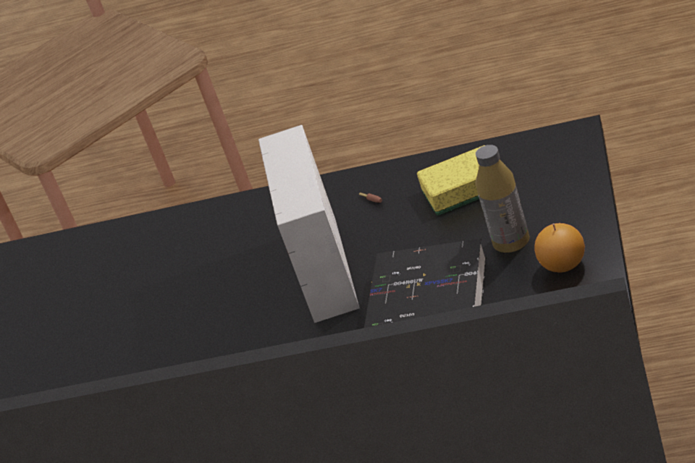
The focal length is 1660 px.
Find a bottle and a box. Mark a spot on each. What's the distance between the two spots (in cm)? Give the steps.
Bottle: at (500, 202), depth ≈ 219.1 cm
Box: at (308, 224), depth ≈ 214.5 cm
Gap across the image ≈ 25.4 cm
Depth gap = 219.1 − 214.5 = 4.6 cm
Total distance = √(gap across the image² + depth gap²) = √(25.4² + 4.6²) = 25.8 cm
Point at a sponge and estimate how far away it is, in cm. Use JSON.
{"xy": [450, 182], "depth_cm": 234.2}
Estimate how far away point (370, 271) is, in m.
2.292
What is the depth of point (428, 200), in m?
2.371
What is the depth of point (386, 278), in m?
2.214
